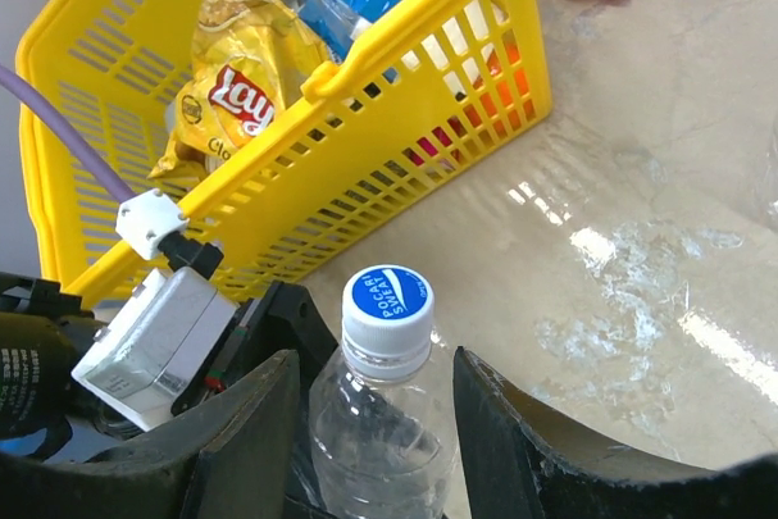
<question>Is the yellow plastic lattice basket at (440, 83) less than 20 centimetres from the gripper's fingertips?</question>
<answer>nope</answer>
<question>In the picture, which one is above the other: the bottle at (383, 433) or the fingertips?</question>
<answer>the fingertips</answer>
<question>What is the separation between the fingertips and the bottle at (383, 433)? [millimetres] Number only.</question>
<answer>51</answer>
